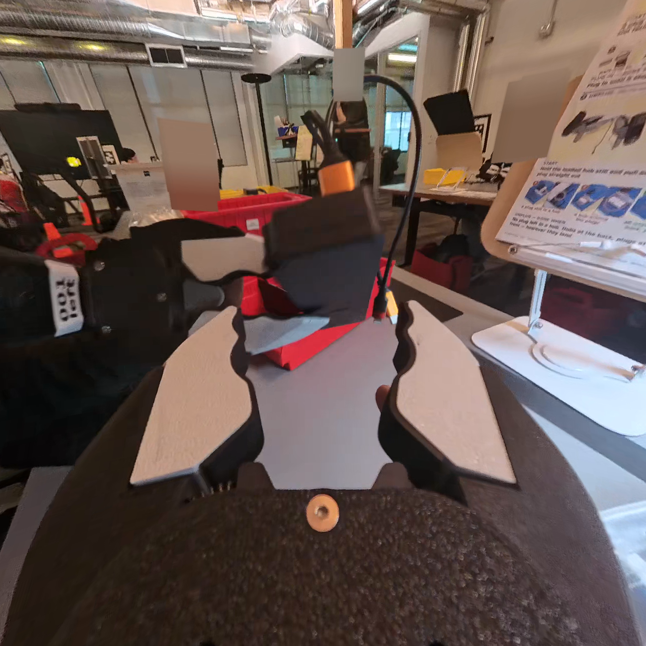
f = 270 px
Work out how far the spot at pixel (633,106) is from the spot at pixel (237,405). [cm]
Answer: ~50.5 centimetres
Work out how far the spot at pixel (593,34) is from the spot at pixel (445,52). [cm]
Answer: ~184.2 centimetres
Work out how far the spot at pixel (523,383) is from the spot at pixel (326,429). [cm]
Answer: ~28.8 centimetres
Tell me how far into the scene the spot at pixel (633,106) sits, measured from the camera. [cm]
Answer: ~30.0 centimetres
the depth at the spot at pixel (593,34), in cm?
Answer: ~296.3 centimetres
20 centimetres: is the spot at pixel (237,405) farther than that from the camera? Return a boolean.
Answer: False
